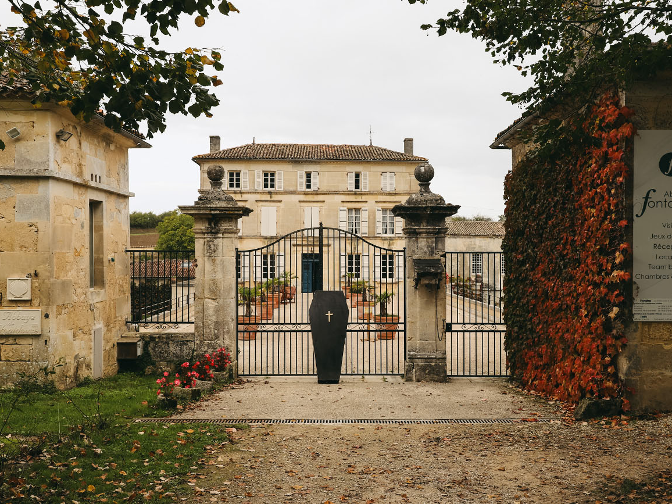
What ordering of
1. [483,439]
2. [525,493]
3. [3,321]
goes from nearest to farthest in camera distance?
[525,493], [483,439], [3,321]

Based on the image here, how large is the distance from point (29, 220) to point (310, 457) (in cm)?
586

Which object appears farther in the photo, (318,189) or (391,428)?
(318,189)

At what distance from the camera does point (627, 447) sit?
538cm

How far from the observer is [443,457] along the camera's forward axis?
5.31 meters

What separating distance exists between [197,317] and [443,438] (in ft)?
15.9

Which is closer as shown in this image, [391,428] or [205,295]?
[391,428]

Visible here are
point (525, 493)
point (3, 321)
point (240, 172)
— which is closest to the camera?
point (525, 493)

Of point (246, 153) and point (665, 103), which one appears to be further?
point (246, 153)

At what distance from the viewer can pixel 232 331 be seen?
29.4 feet

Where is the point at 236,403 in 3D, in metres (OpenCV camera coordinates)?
(-1.45, 2.19, 7.48)

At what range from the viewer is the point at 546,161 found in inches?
300

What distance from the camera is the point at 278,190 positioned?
32977 millimetres

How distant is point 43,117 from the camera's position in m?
7.93

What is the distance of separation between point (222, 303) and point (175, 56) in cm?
541

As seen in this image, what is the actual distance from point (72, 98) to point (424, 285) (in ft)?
19.9

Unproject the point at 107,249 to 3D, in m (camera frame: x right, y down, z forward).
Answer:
(-4.42, -0.04, 9.98)

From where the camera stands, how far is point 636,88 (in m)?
6.34

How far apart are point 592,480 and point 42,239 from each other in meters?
8.01

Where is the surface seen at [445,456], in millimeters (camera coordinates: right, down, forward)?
(1140, 2123, 5365)

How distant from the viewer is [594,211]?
6.57 meters

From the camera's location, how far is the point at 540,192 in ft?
26.4

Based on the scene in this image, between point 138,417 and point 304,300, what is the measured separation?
18.4 meters
